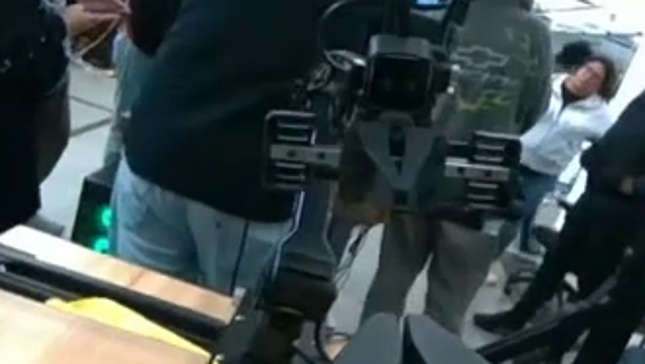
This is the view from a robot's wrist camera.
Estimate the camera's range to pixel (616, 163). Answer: 270.9 centimetres
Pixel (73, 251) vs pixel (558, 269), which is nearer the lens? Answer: pixel (73, 251)
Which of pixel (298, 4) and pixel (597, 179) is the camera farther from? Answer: pixel (597, 179)
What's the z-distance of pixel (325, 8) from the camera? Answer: 119.4 centimetres
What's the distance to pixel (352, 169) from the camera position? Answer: 45.6 centimetres
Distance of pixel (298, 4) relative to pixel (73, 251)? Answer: 59.8 centimetres
